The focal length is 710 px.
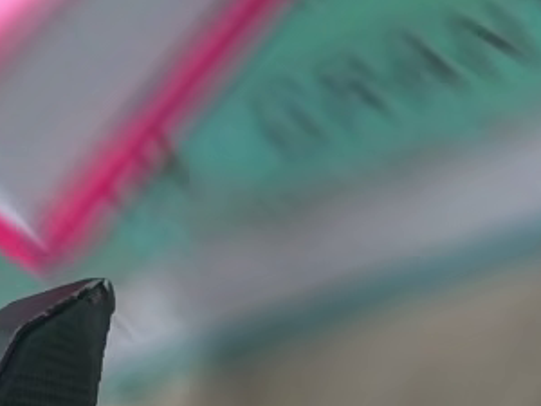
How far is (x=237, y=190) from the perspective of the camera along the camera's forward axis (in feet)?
0.399

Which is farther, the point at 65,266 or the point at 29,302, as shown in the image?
the point at 65,266

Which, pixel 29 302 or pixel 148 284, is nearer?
pixel 29 302

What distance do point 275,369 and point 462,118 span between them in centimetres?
5.0

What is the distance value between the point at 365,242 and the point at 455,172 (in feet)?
0.061

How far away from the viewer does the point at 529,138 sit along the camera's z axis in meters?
0.107

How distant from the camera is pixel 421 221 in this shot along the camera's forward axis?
4.50 inches

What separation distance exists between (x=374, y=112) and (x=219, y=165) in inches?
1.13

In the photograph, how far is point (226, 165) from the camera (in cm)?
12.5

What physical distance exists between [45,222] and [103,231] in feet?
0.034

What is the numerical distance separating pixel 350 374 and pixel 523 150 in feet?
0.144

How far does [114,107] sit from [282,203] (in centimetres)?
3.7

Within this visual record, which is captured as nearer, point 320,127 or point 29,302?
point 29,302

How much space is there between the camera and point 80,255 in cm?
13.2

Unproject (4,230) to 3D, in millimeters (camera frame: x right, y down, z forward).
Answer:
(-47, 5, 127)

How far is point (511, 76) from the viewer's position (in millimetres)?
108

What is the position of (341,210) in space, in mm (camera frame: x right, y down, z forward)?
(12, 1, 117)

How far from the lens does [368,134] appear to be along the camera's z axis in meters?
0.115

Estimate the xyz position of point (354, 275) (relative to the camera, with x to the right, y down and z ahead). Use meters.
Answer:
(0.014, 0.012, 0.117)

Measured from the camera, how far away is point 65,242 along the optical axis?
0.422ft

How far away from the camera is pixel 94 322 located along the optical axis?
9.5 cm
